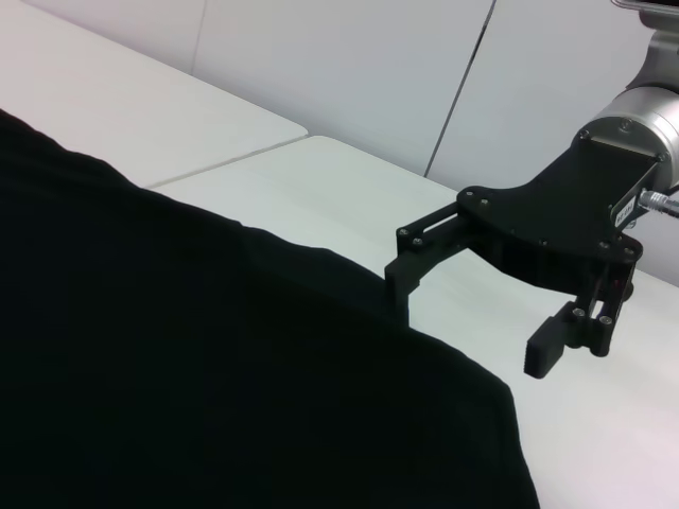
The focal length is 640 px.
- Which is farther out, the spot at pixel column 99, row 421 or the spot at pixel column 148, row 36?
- The spot at pixel column 148, row 36 lies farther out.
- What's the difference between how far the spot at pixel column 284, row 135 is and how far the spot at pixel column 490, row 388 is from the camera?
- Around 40.3 cm deeper.
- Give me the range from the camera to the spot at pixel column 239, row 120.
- I'd estimate 82.1 cm.
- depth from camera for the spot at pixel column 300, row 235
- 58.0 cm, roughly.
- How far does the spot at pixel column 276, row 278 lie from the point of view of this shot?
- The spot at pixel column 276, row 278 sits about 47.2 cm away.
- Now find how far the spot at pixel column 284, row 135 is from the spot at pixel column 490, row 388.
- The distance is about 49.8 cm.
